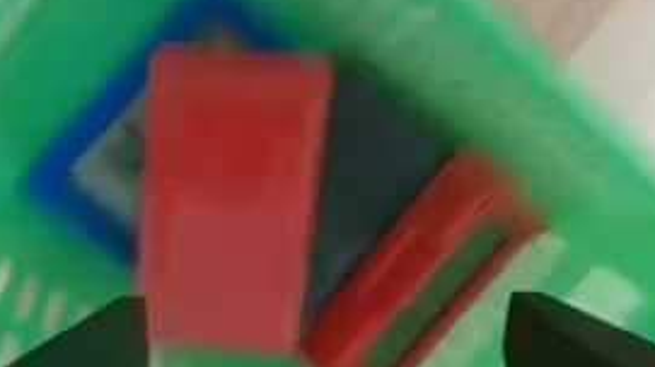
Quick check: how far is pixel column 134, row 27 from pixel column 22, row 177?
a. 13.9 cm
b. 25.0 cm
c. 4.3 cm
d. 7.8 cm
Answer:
c. 4.3 cm
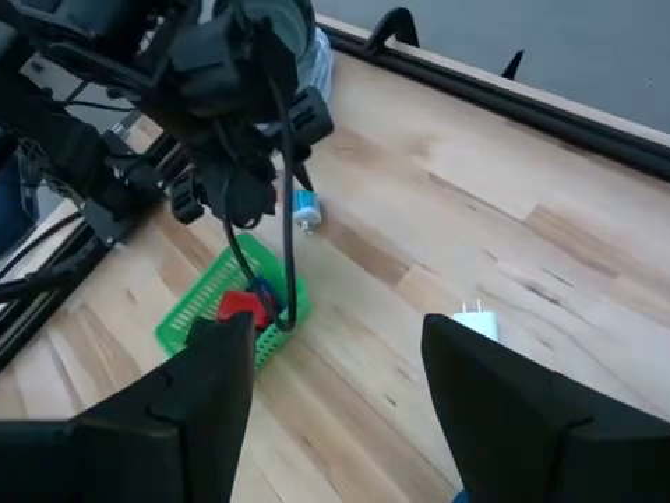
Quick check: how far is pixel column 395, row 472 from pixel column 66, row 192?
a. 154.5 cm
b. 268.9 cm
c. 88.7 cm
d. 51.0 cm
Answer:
d. 51.0 cm
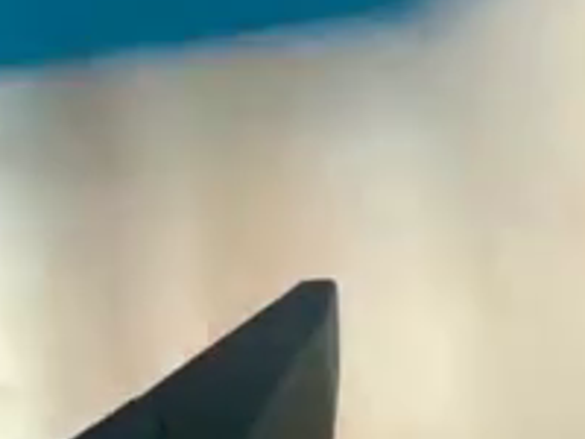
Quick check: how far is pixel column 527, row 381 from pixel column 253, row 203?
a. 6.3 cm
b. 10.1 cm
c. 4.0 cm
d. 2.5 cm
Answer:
b. 10.1 cm
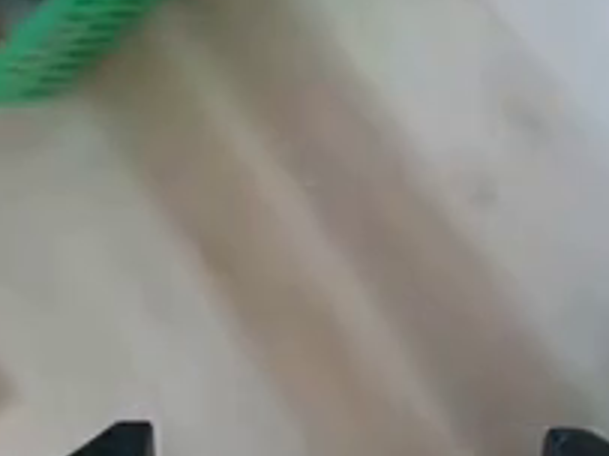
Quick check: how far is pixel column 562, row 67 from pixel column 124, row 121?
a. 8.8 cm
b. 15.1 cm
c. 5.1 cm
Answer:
b. 15.1 cm
